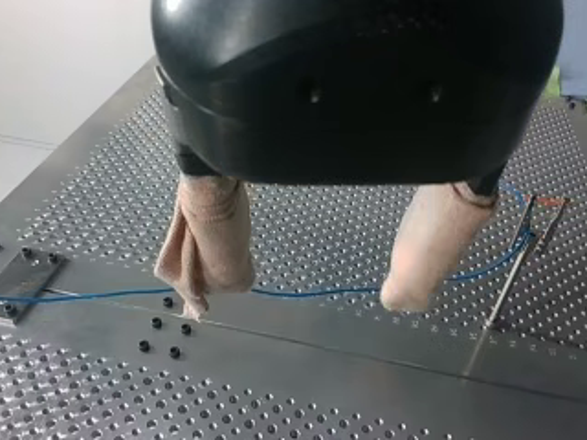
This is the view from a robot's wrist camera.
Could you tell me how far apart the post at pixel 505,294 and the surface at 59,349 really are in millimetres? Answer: about 439 mm
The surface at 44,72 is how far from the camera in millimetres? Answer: about 1804 mm
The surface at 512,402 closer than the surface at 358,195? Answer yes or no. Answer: yes
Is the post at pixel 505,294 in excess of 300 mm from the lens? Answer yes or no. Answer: yes
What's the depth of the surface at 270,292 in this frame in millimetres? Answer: about 595 mm
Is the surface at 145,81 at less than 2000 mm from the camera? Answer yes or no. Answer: yes
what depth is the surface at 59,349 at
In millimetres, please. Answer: about 523 mm
